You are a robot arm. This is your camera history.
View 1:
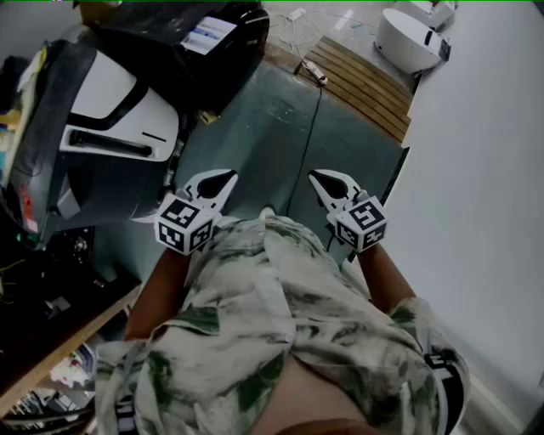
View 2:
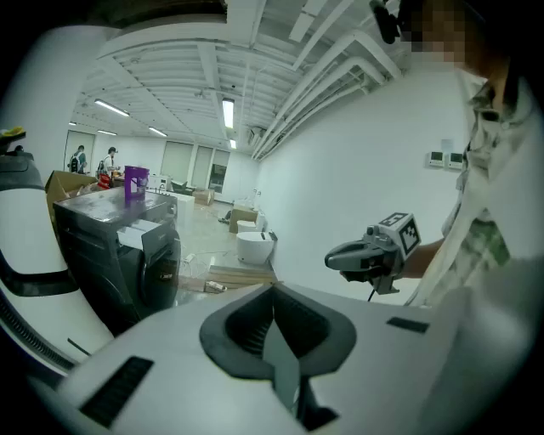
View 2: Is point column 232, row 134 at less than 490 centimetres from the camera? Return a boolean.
True
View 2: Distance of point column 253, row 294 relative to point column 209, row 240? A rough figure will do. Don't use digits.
Two hundred ninety-seven centimetres.
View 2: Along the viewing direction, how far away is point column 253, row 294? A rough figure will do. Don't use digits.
Eight centimetres.
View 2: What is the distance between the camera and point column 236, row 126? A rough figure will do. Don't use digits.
Three hundred seven centimetres.
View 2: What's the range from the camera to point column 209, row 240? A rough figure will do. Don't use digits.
Two hundred sixty-seven centimetres.
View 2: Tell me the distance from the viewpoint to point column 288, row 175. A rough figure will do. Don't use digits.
Two hundred thirty-two centimetres.
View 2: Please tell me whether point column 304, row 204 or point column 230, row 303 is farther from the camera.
Point column 304, row 204.
